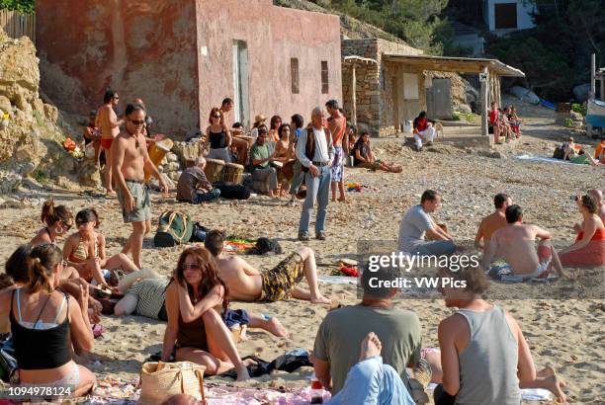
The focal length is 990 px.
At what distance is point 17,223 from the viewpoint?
12.2m

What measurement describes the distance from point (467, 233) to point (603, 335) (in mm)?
4826

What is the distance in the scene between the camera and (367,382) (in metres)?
4.71

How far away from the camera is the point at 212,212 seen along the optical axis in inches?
533

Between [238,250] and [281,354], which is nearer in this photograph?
[281,354]

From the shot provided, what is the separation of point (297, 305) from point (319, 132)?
362 centimetres

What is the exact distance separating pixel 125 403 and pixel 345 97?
2254cm

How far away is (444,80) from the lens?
3847 cm

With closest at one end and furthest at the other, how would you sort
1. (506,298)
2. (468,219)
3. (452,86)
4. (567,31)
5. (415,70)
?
(506,298)
(468,219)
(415,70)
(452,86)
(567,31)

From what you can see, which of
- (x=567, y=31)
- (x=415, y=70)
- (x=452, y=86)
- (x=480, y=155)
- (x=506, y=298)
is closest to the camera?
(x=506, y=298)

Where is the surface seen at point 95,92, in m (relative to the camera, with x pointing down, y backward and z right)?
(-1.94, -17.44, -3.65)

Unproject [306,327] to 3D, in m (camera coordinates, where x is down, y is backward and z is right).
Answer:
(1.00, -7.94, 0.04)

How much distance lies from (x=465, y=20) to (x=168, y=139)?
41152mm

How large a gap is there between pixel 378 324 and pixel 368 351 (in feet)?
1.01

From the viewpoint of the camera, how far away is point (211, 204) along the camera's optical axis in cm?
1410

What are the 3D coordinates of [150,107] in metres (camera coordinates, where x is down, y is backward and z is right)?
(-1.67, -17.30, -2.65)

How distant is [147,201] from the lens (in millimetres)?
9453

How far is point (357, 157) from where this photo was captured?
66.6 feet

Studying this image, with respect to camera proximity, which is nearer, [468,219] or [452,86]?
[468,219]

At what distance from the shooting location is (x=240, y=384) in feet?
20.8

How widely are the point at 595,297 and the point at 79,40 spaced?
36.6ft

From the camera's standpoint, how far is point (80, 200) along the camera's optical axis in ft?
46.3
